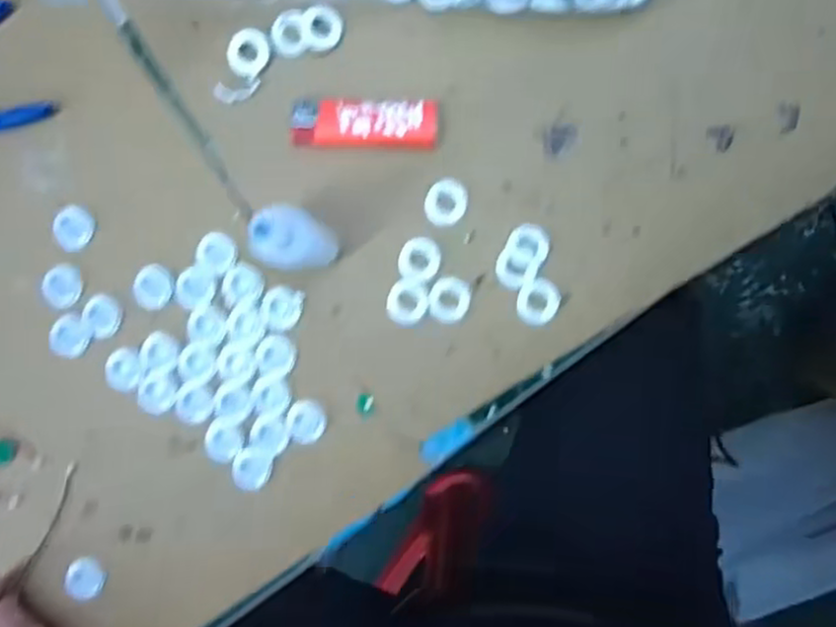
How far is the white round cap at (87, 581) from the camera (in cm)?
44.0
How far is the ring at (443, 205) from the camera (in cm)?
40.6
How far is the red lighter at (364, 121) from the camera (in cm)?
40.2
